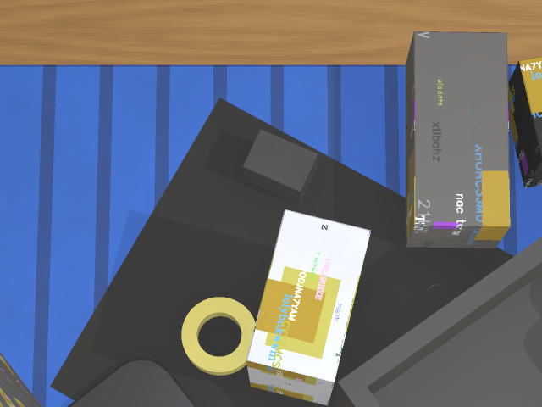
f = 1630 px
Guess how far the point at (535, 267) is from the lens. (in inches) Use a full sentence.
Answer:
The scene depth at the point at (535, 267) is 42.5 inches.
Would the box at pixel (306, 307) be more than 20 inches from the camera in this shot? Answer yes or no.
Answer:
yes
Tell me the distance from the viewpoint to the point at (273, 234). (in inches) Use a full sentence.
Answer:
From the viewpoint of this photo, the point at (273, 234) is 47.1 inches away.
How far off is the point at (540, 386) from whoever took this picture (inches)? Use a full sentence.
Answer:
In this image, the depth of the point at (540, 386) is roughly 46.0 inches.
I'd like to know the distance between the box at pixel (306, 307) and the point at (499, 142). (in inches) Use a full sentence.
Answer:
Measured in 3D, the distance from the box at pixel (306, 307) to the point at (499, 142) is 7.8 inches.
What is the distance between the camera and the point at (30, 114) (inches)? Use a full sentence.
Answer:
From the viewpoint of this photo, the point at (30, 114) is 48.0 inches away.
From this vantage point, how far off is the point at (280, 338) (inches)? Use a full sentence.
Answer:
Seen from the camera, the point at (280, 338) lies at a depth of 40.5 inches.
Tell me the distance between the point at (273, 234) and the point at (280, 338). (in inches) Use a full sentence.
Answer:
The segment joining the point at (273, 234) and the point at (280, 338) has a length of 7.1 inches.
